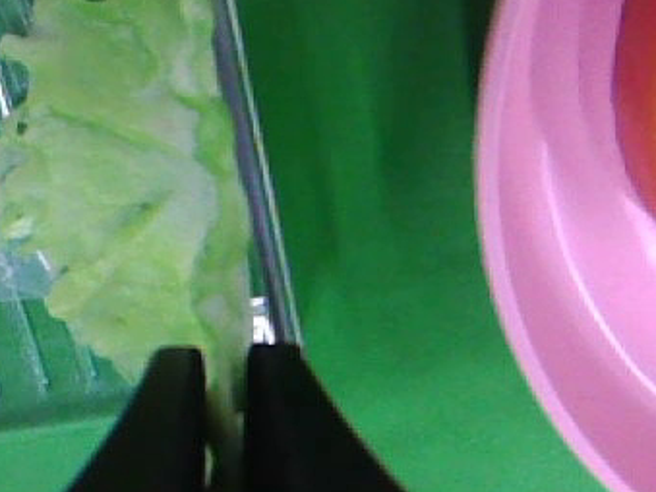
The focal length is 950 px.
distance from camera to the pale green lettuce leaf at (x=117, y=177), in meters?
The camera is 0.171 m from the pale green lettuce leaf at (x=117, y=177).
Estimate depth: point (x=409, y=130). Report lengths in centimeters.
Close to 18.2 cm.
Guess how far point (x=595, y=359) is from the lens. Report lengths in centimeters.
Estimated at 18.5 cm.
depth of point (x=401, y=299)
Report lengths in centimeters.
The depth is 20.0 cm.
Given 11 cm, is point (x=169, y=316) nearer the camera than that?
No.
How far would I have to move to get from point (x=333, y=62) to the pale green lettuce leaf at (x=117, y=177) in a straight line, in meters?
0.045 m
